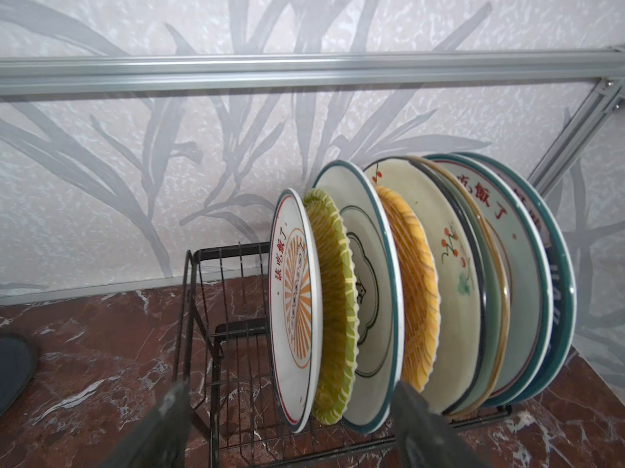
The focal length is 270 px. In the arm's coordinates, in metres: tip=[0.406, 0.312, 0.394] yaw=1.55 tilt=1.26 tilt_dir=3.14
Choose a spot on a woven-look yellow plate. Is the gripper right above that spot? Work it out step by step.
Woven-look yellow plate: pixel (336, 267)
Spot straight below the gripper: (296, 466)
Error right in the picture ≈ 0.028 m
Error up in the picture ≈ 0.085 m
Picture right, in the arm's axes = (cos(yaw), sin(yaw)) = (cos(1.55), sin(1.55)) = (0.021, 1.000)
Picture up, in the arm's axes = (-sin(yaw), cos(yaw)) = (-1.000, 0.021)
Move = error right × picture right + error up × picture up = 0.028 × (0.021, 1.000) + 0.085 × (-1.000, 0.021) = (-0.084, 0.030) m
New position = tip + move = (0.406, 0.312) + (-0.084, 0.030) = (0.322, 0.342) m
Length of the move = √((-0.084)² + 0.030²) = 0.089 m
Lined up (within 0.02 m)? 0.089 ≥ 0.02, so no
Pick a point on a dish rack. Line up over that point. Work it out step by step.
Dish rack: pixel (242, 440)
Spot straight below the gripper: (296, 466)
Error right in the picture ≈ -0.085 m
Error up in the picture ≈ 0.061 m
Picture right, in the arm's axes = (cos(yaw), sin(yaw)) = (cos(1.55), sin(1.55)) = (0.021, 1.000)
Picture up, in the arm's axes = (-sin(yaw), cos(yaw)) = (-1.000, 0.021)
Move = error right × picture right + error up × picture up = -0.085 × (0.021, 1.000) + 0.061 × (-1.000, 0.021) = (-0.063, -0.084) m
New position = tip + move = (0.406, 0.312) + (-0.063, -0.084) = (0.343, 0.228) m
Length of the move = √((-0.063)² + (-0.084)²) = 0.105 m
Lined up already (within 0.02 m)? 0.105 ≥ 0.02, so no
